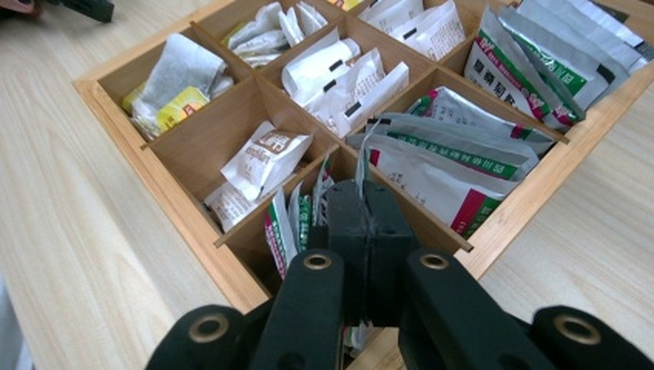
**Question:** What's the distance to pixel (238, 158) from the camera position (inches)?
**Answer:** 8.2

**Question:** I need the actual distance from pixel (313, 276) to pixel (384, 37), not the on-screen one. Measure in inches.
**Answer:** 6.5

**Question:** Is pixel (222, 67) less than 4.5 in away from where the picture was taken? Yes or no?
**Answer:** No.

